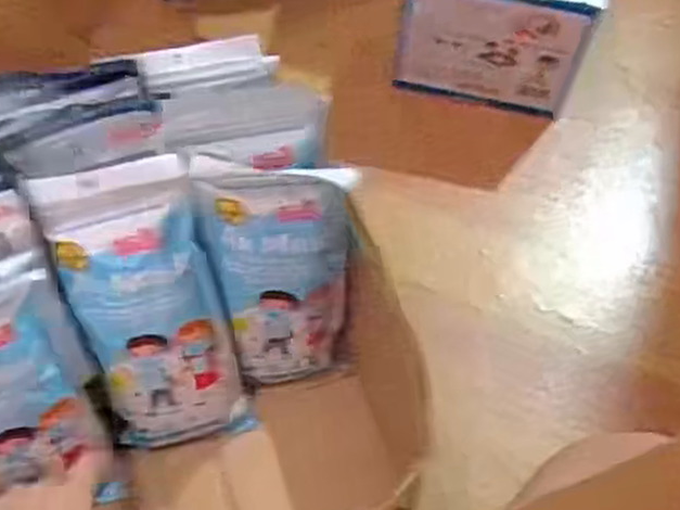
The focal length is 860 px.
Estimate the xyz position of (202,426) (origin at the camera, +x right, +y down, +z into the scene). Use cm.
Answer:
(-10.1, 12.6, 63.2)

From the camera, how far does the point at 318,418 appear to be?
2.116ft

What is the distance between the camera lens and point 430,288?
2.388ft

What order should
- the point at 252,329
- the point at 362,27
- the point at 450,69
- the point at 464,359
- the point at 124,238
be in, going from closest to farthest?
the point at 124,238 → the point at 252,329 → the point at 464,359 → the point at 450,69 → the point at 362,27

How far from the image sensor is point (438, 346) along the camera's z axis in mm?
703

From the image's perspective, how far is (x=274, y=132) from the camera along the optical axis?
0.567 meters

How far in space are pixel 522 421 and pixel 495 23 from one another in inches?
13.44

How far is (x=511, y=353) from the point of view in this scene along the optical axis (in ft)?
2.289

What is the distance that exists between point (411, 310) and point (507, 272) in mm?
93

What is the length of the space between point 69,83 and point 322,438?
306mm

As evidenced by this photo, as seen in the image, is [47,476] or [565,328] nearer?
[47,476]

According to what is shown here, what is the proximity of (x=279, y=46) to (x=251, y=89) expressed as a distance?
13.41 inches

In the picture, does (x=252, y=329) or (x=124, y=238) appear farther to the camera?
(x=252, y=329)

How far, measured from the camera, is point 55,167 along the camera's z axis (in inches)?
22.02

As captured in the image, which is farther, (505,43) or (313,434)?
(505,43)

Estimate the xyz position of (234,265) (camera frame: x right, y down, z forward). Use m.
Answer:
(-0.070, 0.007, 0.579)

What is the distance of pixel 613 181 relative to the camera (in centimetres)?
76.7

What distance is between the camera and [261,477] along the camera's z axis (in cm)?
63.3

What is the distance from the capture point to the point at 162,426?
619 millimetres

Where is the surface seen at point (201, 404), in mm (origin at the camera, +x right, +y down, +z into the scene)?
(-99, 106, 616)

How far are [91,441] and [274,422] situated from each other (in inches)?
5.28

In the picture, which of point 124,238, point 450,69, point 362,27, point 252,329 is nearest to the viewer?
point 124,238

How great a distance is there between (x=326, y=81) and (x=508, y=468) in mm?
444
